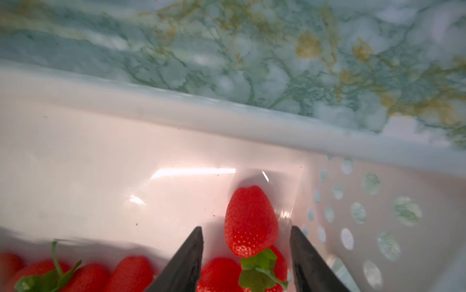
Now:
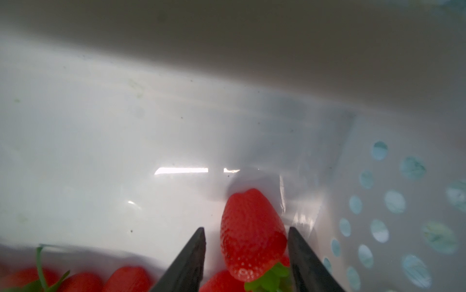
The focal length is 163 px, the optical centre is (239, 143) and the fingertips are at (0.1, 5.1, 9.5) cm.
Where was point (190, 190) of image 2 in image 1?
[188, 188]
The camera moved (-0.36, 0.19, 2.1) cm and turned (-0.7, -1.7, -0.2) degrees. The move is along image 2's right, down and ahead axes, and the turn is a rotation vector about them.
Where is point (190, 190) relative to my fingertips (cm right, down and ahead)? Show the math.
Match in image 1: (188, 188)
Lens distortion: small
With the camera's turn undone = (188, 188) rotated by (0.7, 1.7, 0.2) degrees = (193, 185)
Disparity in y = 185 - 190 = -5 px, too small to triangulate
Depth by eye: about 10.6 cm
Right of the camera: about -3.2 cm
Down from the camera: about 2.8 cm
Offset = (right, down, depth) - fingertips = (-3.2, 2.8, 10.6) - (0.1, 5.1, 9.5) = (-3.3, -2.3, 1.1) cm
Would the fingertips close on that exact spot? no
